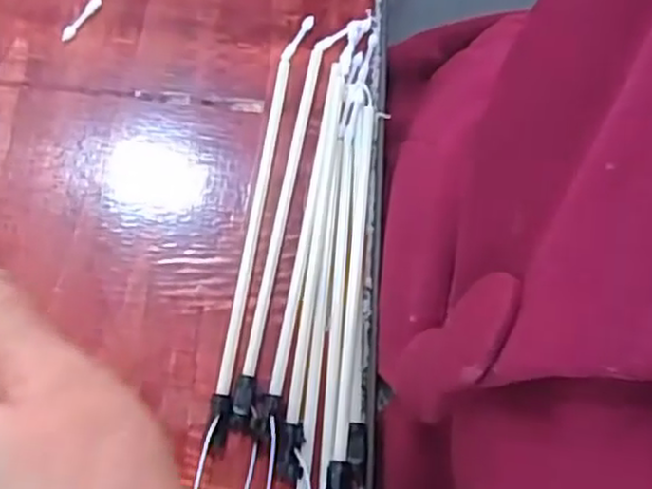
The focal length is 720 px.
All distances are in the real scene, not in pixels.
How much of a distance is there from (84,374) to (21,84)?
0.232 meters

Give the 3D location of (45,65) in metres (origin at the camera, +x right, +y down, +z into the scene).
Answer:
(-0.152, -0.097, 0.370)

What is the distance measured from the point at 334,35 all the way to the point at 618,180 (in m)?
0.245

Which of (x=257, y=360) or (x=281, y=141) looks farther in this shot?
(x=281, y=141)

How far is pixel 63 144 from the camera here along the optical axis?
0.364 m

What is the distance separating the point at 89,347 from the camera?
13.22 inches

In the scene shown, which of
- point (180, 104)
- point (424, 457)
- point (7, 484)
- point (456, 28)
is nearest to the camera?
point (7, 484)

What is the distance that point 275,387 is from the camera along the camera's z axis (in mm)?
335

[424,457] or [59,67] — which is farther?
[59,67]

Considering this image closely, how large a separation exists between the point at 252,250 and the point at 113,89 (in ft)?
0.381

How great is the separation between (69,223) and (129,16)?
0.121 meters

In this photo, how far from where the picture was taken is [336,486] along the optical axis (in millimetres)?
317

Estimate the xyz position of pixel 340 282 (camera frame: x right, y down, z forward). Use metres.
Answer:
(0.006, 0.019, 0.359)

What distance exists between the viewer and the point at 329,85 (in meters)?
0.380

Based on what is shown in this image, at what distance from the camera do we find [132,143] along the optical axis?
1.199 ft

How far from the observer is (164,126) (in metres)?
0.370

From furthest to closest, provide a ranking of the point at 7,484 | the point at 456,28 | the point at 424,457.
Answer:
the point at 456,28, the point at 424,457, the point at 7,484

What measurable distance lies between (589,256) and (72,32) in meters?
0.304

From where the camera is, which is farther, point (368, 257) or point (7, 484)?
point (368, 257)

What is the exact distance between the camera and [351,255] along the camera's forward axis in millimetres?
364

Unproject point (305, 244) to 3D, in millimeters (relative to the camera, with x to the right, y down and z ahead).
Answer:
(-11, 0, 362)

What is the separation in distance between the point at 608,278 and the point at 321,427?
0.190 meters

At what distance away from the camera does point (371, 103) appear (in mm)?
382
